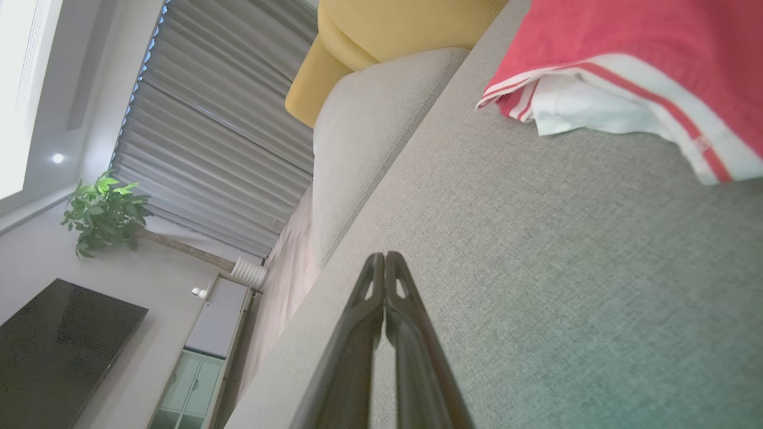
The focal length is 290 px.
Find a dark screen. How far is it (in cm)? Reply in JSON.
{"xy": [59, 351], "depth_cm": 189.6}
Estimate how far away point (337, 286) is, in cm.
34.5
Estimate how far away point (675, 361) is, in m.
0.10
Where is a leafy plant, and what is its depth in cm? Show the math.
Pixel: (105, 218)
Edge pixels: (86, 256), (121, 184)
Span in the image = √((121 − 86)² + (256 − 184)²) = 80 px
Real span ≈ 76.6 cm
Depth = focal length × real span ÷ span in the image = 290 × 76.6 ÷ 80 = 277.7 cm
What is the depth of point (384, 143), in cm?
58.1
